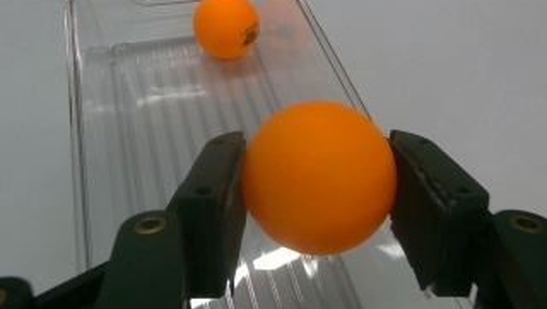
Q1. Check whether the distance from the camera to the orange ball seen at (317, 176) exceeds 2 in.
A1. yes

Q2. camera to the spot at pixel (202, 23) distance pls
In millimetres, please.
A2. 212 mm

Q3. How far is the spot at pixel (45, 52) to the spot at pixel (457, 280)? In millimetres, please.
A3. 253 mm

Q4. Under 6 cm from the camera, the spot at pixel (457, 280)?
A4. no

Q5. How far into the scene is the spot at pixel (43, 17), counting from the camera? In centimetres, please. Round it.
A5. 24 cm

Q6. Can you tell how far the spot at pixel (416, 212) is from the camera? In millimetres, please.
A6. 80 mm

